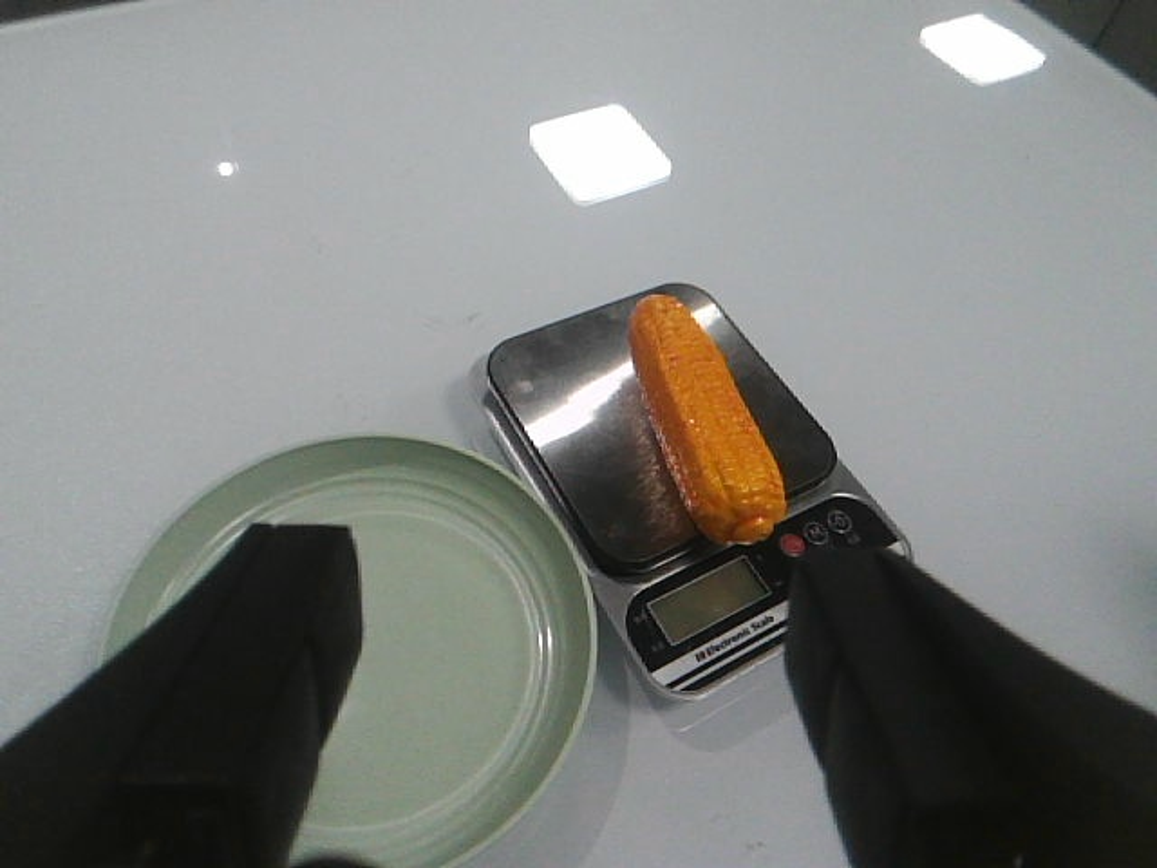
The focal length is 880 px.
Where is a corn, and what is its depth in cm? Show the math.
Location: (716, 452)
Edge pixels: (659, 441), (741, 399)
Size in pixels = sqrt((741 - 659)^2 + (441 - 399)^2) = 92 px
Actual size: about 4.1 cm
Distance = focal length * actual size / size in pixels = 880 * 4.1 / 92 = 39.2 cm
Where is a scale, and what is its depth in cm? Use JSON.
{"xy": [696, 606], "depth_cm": 39.0}
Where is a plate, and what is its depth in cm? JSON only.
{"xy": [463, 709], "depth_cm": 36.7}
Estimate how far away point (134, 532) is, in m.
0.413
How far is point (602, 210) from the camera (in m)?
0.587
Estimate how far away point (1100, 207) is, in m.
0.636
